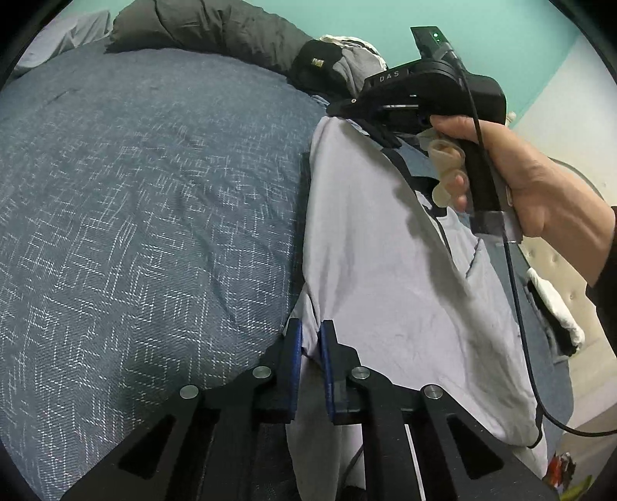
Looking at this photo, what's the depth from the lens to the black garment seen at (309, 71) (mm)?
about 457 mm
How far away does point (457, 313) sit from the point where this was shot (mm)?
about 205 mm
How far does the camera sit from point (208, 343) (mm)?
about 101 mm
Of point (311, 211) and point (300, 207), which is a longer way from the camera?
point (300, 207)
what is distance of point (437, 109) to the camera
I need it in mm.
about 143 mm
